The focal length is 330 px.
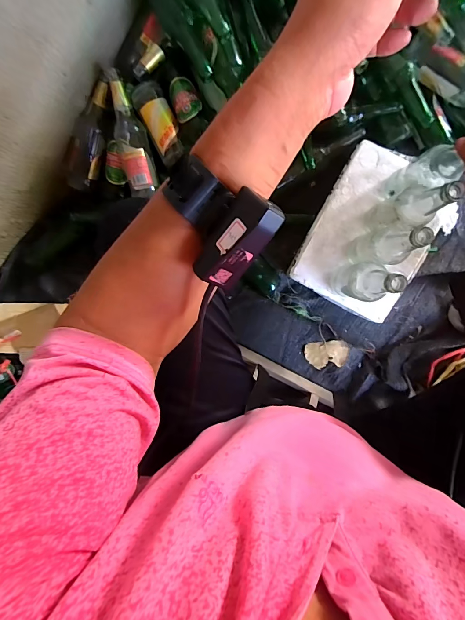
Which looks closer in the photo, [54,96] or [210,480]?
[210,480]

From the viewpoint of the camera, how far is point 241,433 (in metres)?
0.28

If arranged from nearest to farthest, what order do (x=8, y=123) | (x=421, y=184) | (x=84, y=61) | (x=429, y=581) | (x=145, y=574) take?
(x=145, y=574), (x=429, y=581), (x=421, y=184), (x=8, y=123), (x=84, y=61)

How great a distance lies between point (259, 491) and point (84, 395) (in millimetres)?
142

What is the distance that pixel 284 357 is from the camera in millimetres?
836

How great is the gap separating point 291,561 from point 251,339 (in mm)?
632

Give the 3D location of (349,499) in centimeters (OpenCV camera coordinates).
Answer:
(9.6, 15.5, 26.8)

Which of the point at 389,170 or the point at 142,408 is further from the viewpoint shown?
the point at 389,170

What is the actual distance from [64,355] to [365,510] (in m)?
0.26

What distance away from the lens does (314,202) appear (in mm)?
816

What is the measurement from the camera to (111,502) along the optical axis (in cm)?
20.1

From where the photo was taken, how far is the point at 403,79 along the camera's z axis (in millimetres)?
643

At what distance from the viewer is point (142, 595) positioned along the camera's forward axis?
155mm

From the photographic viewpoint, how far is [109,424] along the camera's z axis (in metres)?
0.22

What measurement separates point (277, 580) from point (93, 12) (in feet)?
2.84

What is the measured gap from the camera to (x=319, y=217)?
0.69 m

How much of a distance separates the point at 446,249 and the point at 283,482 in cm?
75.8

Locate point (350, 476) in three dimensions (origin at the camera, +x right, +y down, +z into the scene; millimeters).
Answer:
(111, 156, 307)

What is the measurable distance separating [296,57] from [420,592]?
0.34 m

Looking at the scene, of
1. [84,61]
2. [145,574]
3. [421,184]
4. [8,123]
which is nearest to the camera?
[145,574]

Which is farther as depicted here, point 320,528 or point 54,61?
point 54,61

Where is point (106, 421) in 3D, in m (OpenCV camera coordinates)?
(-0.086, 0.077, 0.224)

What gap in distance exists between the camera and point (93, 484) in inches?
7.56
